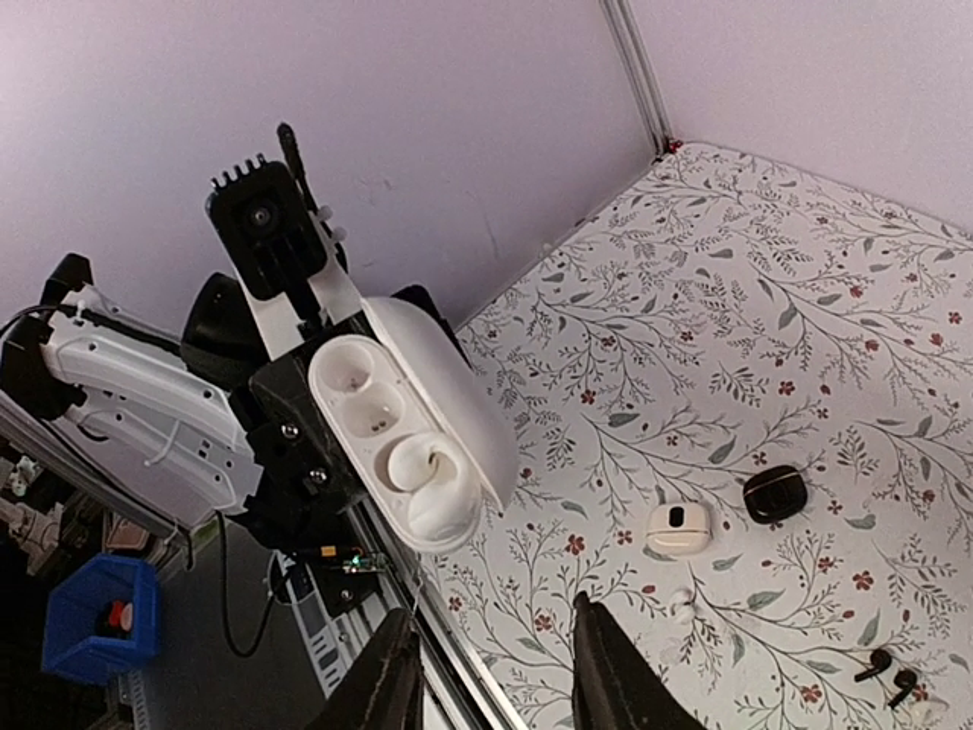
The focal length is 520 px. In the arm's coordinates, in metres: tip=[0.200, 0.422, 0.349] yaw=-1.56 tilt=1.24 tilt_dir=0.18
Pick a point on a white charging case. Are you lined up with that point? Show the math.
White charging case: at (677, 525)
Spot straight below the gripper: (690, 705)
Gap right in the image: about 0.017 m (measured in the arm's xy plane; from this camera angle, the point appears left of the landing spot)
Gap up in the image: about 0.146 m
Image right, in the arm's axes = (cos(yaw), sin(yaw)) = (cos(-1.56), sin(-1.56)) = (0.011, -1.000)
Image up, in the arm's axes = (-sin(yaw), cos(yaw)) = (1.000, 0.011)
Move = gap right * image right + gap up * image up = 0.017 * (0.011, -1.000) + 0.146 * (1.000, 0.011) = (0.146, -0.015) m
Target = tip + move = (0.200, 0.422) + (0.146, -0.015) = (0.346, 0.407) m
Distance to move = sqrt(0.146^2 + (-0.015)^2) = 0.147 m
Lined up (within 0.02 m)? 0.147 >= 0.02, so no
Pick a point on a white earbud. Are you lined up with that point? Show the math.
White earbud: at (431, 467)
Spot straight below the gripper: (690, 705)
Gap right in the image: about -0.016 m
Gap up in the image: about 0.041 m
Image right, in the arm's axes = (cos(yaw), sin(yaw)) = (cos(-1.56), sin(-1.56)) = (0.011, -1.000)
Image up, in the arm's axes = (-sin(yaw), cos(yaw)) = (1.000, 0.011)
Move = gap right * image right + gap up * image up = -0.016 * (0.011, -1.000) + 0.041 * (1.000, 0.011) = (0.041, 0.016) m
Target = tip + move = (0.200, 0.422) + (0.041, 0.016) = (0.241, 0.438) m
Distance to move = sqrt(0.041^2 + 0.016^2) = 0.044 m
Lined up (within 0.02 m)? 0.044 >= 0.02, so no
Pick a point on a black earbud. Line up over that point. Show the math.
Black earbud: at (879, 657)
Spot straight below the gripper: (690, 705)
Gap right in the image: about 0.148 m
Gap up in the image: about -0.007 m (measured in the arm's xy plane; from this camera angle, the point appears above the landing spot)
Image right, in the arm's axes = (cos(yaw), sin(yaw)) = (cos(-1.56), sin(-1.56)) = (0.011, -1.000)
Image up, in the arm's axes = (-sin(yaw), cos(yaw)) = (1.000, 0.011)
Move = gap right * image right + gap up * image up = 0.148 * (0.011, -1.000) + (-0.007) * (1.000, 0.011) = (-0.005, -0.148) m
Target = tip + move = (0.200, 0.422) + (-0.005, -0.148) = (0.195, 0.274) m
Distance to move = sqrt((-0.005)^2 + (-0.148)^2) = 0.148 m
Already lined up (within 0.02 m)? 0.148 >= 0.02, so no
